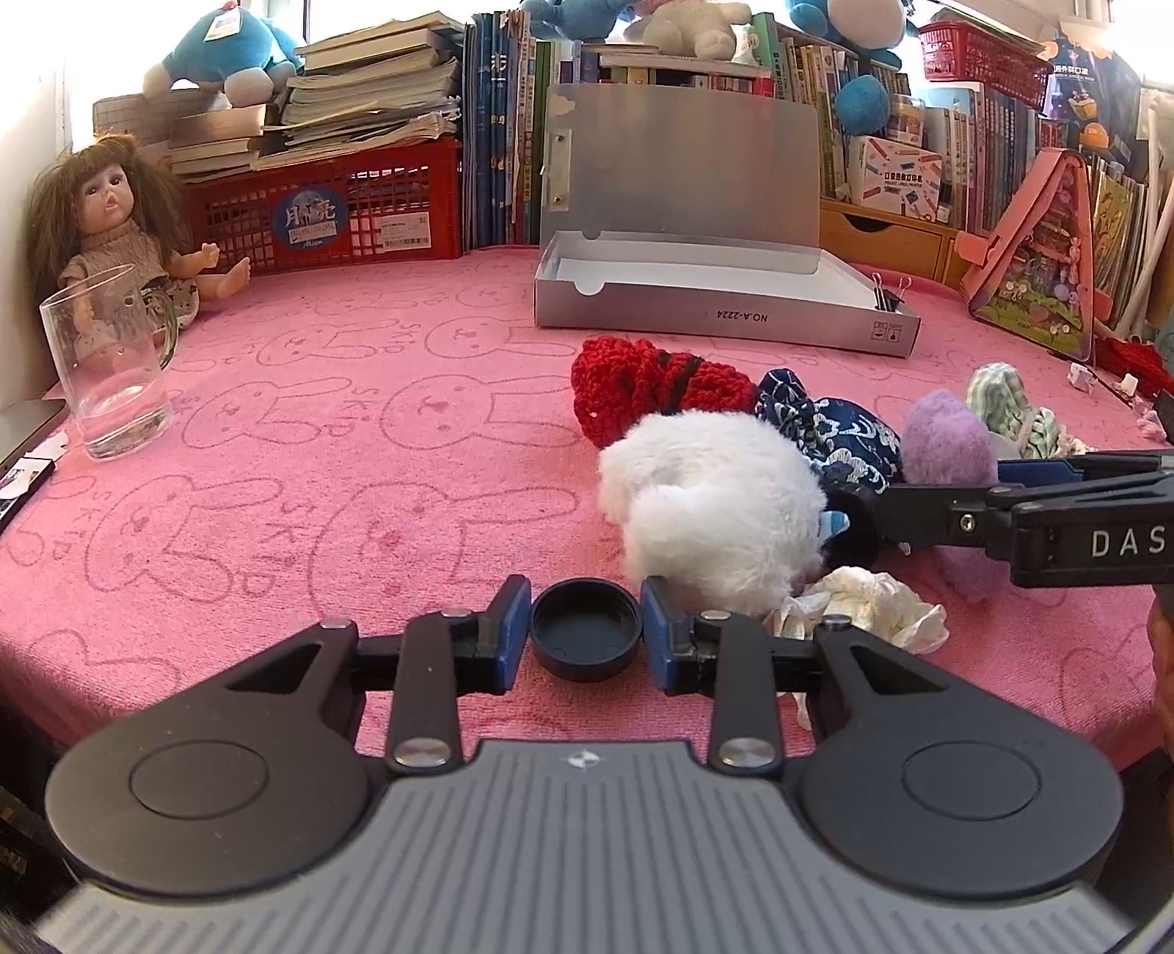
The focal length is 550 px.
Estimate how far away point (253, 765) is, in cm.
5.1
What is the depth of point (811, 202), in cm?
54.0
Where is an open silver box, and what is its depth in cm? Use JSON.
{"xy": [720, 312], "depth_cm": 36.6}
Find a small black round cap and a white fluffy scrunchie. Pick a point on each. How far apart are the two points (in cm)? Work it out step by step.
Small black round cap: pixel (585, 639), depth ≈ 15.4 cm
White fluffy scrunchie: pixel (705, 507), depth ≈ 16.0 cm
Offset in the image plane ≈ 5.2 cm
Depth offset = 16.0 - 15.4 = 0.6 cm
Total distance = √(offset in the image plane² + depth offset²) = √(5.2² + 0.6²) = 5.2 cm
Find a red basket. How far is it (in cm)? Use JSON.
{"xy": [331, 213], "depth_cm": 54.8}
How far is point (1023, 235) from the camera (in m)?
0.431
